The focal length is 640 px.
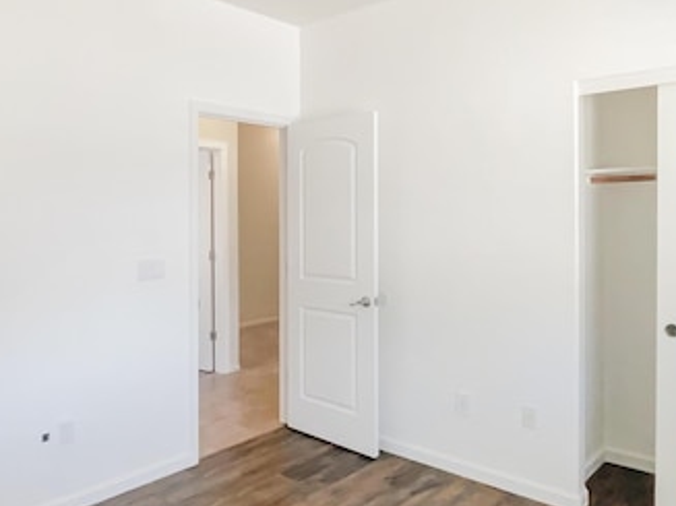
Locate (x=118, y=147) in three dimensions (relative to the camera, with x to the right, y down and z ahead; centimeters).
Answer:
(-115, -53, 342)

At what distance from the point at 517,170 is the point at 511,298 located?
66 cm

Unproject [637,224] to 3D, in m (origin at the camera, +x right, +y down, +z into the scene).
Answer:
(1.68, -0.14, 3.73)

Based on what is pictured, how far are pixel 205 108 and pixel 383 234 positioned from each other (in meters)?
1.29

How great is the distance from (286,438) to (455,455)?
1.22 meters

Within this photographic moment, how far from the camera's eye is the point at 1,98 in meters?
2.97

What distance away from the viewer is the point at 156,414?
355cm

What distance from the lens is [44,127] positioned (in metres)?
3.11

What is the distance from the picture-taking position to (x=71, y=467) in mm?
3130

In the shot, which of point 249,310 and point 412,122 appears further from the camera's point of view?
point 249,310

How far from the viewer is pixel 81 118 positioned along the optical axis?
3.27m

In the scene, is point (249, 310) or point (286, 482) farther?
point (249, 310)

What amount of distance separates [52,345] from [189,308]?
0.84m

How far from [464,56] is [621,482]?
2.49 meters

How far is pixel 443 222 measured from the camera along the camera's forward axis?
3709 mm

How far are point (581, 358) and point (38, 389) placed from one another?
2689 millimetres

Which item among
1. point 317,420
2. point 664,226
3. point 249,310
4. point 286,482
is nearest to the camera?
point 664,226

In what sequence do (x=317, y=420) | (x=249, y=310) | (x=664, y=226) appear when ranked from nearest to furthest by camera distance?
(x=664, y=226), (x=317, y=420), (x=249, y=310)

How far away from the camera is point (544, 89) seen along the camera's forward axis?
333 centimetres

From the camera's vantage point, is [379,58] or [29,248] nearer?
[29,248]

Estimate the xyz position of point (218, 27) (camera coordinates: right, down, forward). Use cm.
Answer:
(-71, -129, 396)

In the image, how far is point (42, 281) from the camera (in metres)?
3.06

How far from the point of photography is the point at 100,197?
3.32 meters
